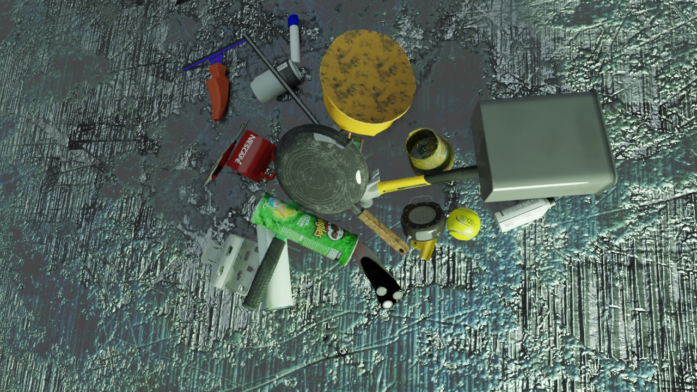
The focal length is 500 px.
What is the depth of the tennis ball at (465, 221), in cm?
100.1
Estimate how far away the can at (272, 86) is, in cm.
121.3
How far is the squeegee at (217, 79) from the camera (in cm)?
127.0
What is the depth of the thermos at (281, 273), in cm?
111.3
